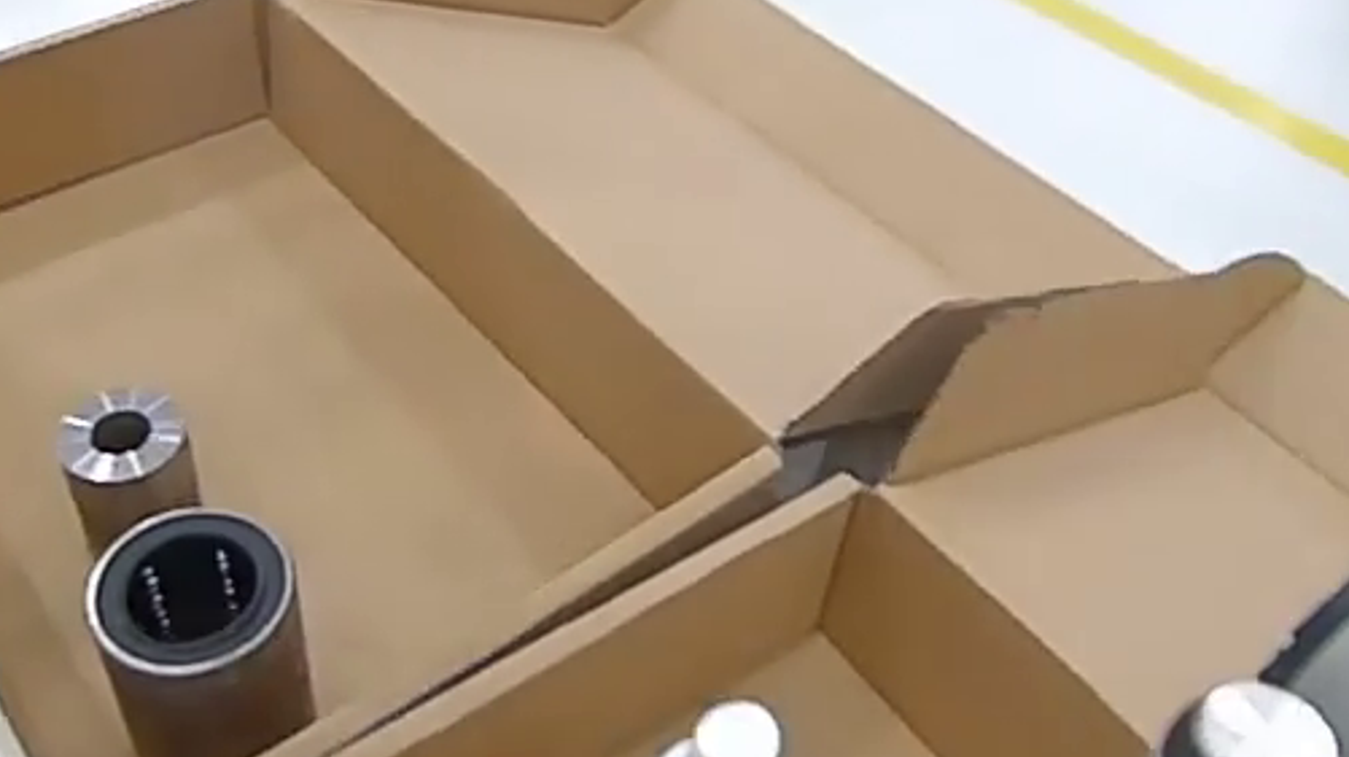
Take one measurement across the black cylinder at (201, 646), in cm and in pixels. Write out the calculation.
Real span: about 4.7 cm
Edge pixels: (109, 680), (299, 611)
Span in pixels = sqrt((299 - 109)^2 + (680 - 611)^2) = 202 px
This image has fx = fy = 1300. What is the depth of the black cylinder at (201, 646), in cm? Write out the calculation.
Depth = focal length * real span / span in pixels = 1300 * 4.7 / 202 = 30.2 cm
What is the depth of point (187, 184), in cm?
53.6
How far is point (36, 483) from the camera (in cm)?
42.8
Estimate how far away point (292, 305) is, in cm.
49.1
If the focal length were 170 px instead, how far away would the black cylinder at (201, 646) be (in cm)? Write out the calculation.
Depth = focal length * real span / span in pixels = 170 * 4.7 / 202 = 4.0 cm
